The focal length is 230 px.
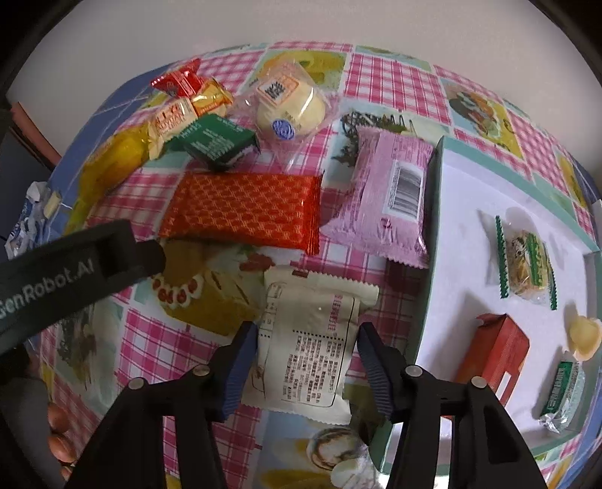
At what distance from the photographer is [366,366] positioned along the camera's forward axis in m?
0.096

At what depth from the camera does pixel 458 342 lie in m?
0.121

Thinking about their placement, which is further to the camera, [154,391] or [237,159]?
[237,159]

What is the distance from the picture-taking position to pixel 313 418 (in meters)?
0.100

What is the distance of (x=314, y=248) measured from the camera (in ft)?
0.470

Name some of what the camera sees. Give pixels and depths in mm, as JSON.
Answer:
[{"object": "wrapped round bun", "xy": [290, 105], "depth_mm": 137}, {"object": "cream snack packet", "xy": [309, 339], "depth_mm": 109}, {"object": "red patterned packet", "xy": [241, 211], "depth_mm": 146}, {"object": "green packet", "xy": [215, 143], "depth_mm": 148}, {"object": "pink packet", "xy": [380, 196], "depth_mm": 116}]

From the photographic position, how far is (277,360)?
10.6 cm

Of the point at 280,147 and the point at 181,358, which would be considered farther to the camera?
the point at 280,147

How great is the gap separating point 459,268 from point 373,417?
0.370 feet

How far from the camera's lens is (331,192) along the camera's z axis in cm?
15.8

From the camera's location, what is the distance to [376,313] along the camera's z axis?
133mm

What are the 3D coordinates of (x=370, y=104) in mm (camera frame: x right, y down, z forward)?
(66, -163, 187)

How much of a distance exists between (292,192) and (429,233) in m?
0.089

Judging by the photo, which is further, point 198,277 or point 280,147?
point 280,147

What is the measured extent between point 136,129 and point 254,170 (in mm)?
149

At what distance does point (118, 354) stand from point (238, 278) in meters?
0.125

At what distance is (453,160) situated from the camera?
15.0cm

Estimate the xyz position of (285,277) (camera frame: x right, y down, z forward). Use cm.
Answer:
(-1.0, 0.7, 12.1)
